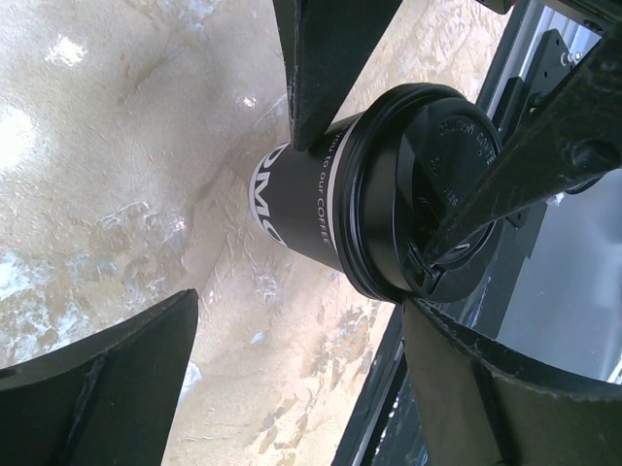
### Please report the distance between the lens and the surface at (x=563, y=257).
461mm

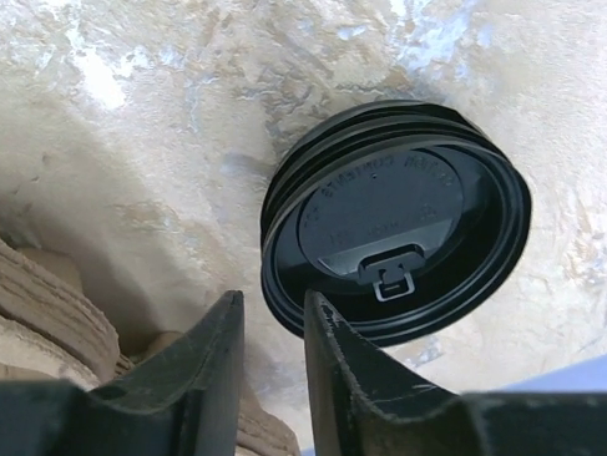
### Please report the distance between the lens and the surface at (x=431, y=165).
158mm

